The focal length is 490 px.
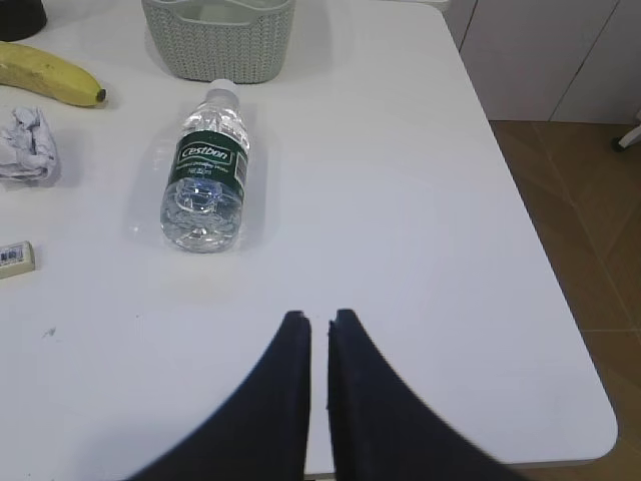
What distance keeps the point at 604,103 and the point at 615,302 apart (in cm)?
70.6

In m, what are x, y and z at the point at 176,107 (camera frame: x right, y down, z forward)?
(-0.150, -0.117, 0.505)

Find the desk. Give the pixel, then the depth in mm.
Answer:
(421, 200), 456 mm

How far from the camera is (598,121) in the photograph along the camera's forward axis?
169.3 cm

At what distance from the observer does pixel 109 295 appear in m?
0.366

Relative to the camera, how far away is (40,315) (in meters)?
0.351

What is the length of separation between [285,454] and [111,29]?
620 mm

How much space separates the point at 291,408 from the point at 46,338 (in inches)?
12.86

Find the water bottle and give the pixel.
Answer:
(205, 175)

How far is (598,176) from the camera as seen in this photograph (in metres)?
1.549

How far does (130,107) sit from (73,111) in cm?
5.3

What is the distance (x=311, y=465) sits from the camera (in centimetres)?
30.7

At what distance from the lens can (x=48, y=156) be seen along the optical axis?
0.417 m

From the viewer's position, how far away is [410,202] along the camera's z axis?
0.453m

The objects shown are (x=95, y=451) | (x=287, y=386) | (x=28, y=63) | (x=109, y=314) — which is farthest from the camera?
(x=28, y=63)

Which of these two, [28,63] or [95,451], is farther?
[28,63]

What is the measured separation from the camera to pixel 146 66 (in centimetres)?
54.0

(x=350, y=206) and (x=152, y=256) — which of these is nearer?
(x=152, y=256)

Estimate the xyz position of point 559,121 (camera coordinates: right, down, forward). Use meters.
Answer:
(0.806, -0.341, 1.690)
